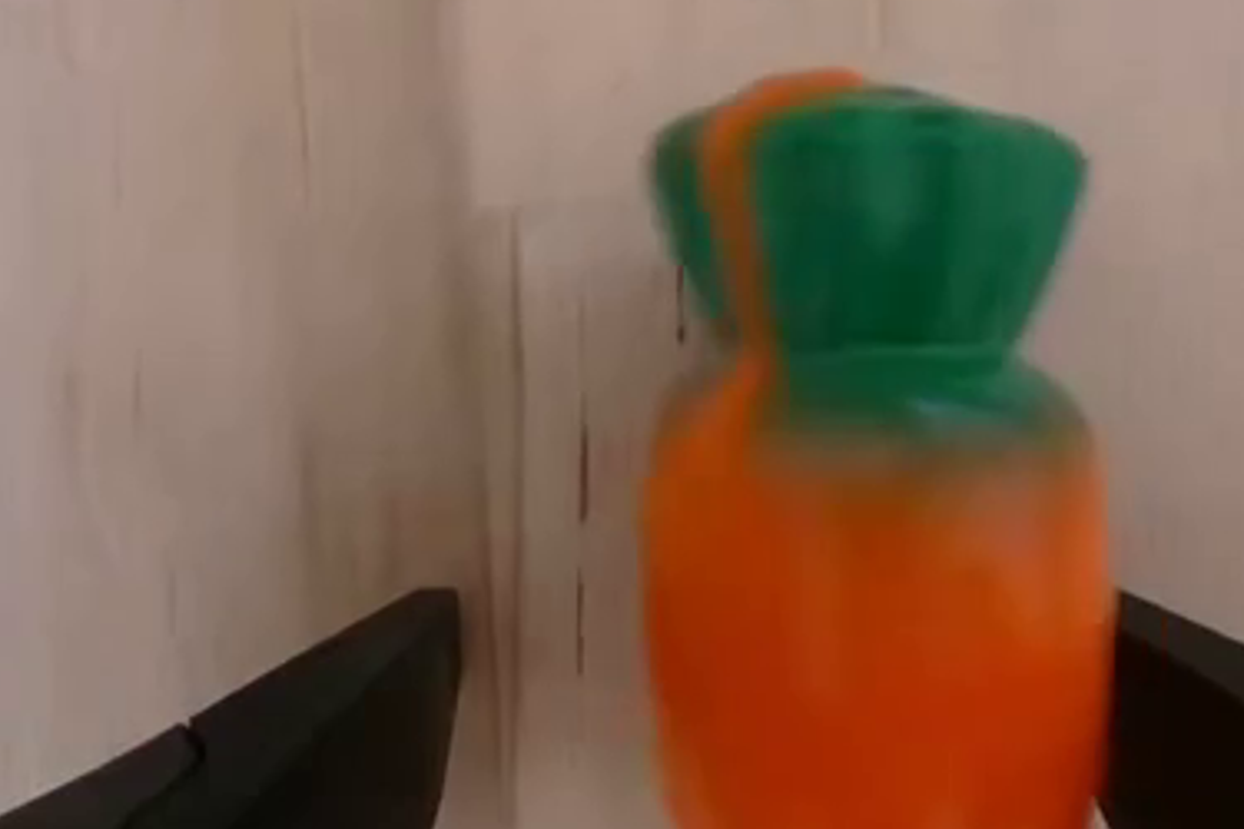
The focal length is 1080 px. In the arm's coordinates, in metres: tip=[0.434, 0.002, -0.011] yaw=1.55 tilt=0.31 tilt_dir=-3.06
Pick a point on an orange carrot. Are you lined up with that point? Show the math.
Orange carrot: at (874, 605)
Going straight down, the gripper lands at: (778, 630)
Gap right in the picture: about 0.004 m
Gap up in the picture: about 0.009 m
Picture right, in the arm's axes = (cos(yaw), sin(yaw)) = (cos(1.55), sin(1.55)) = (0.021, 1.000)
Picture up, in the arm's axes = (-sin(yaw), cos(yaw)) = (-1.000, 0.021)
Move = gap right * picture right + gap up * picture up = 0.004 * (0.021, 1.000) + 0.009 * (-1.000, 0.021) = (-0.009, 0.004) m
Target = tip + move = (0.434, 0.002) + (-0.009, 0.004) = (0.425, 0.006) m
Length of the move = sqrt((-0.009)^2 + 0.004^2) = 0.010 m
Lined up (within 0.02 m)? 0.010 < 0.02, so yes
